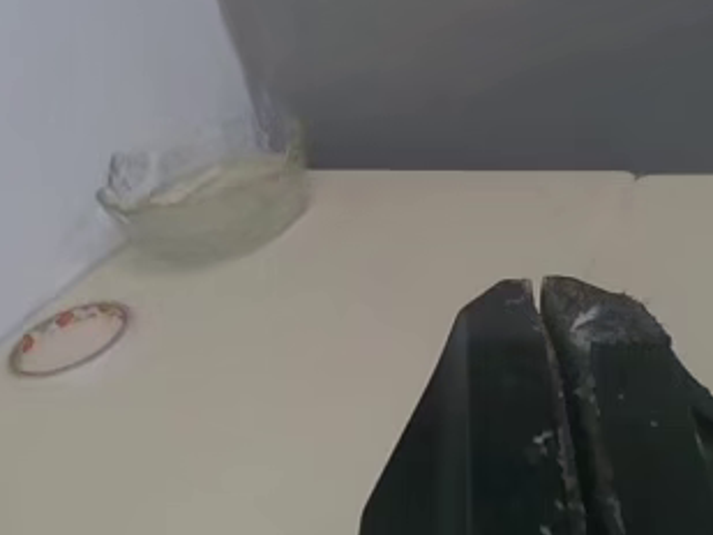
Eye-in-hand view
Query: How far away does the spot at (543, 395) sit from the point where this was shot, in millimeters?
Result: Approx. 71 mm
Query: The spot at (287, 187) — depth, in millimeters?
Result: Approx. 704 mm
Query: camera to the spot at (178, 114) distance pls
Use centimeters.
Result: Approx. 78.6 cm
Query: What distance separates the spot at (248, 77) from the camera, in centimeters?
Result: Approx. 83.5 cm
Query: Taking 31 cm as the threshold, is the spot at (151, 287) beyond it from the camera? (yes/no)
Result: Yes
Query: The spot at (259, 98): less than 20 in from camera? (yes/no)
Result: No
